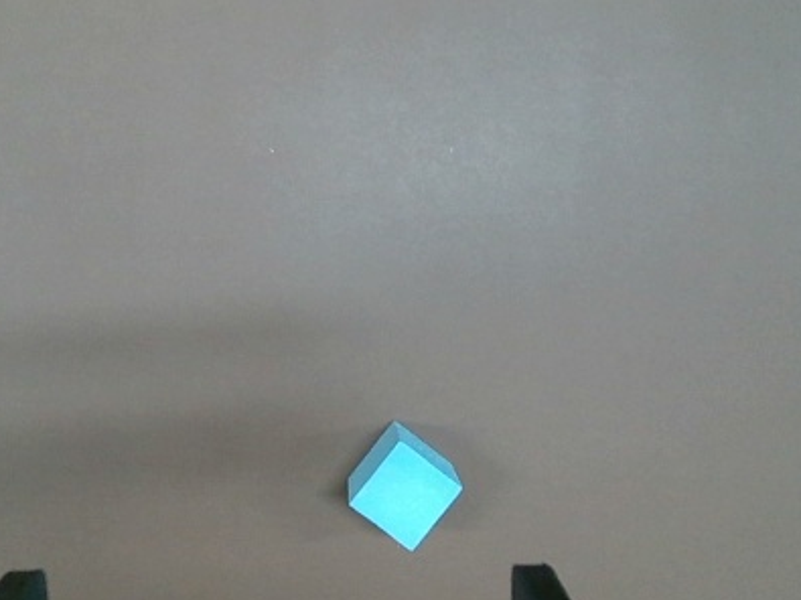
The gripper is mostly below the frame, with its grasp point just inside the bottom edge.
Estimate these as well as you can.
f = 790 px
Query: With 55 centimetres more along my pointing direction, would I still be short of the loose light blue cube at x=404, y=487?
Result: No
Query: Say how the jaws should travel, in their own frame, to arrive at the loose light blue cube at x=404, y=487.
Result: Right: 6.4 centimetres; down: 12.7 centimetres; forward: 38.7 centimetres
